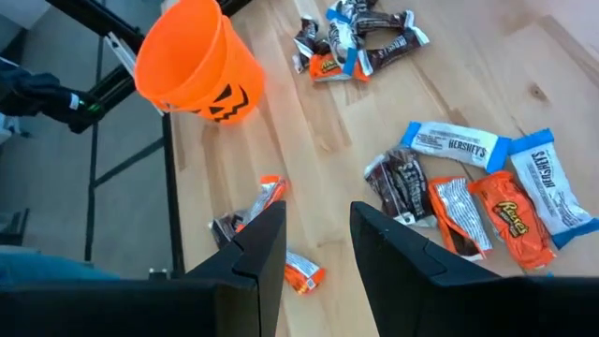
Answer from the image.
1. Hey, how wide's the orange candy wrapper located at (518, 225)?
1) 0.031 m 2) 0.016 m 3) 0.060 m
1
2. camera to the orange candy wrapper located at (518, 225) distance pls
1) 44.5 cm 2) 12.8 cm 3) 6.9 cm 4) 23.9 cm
4
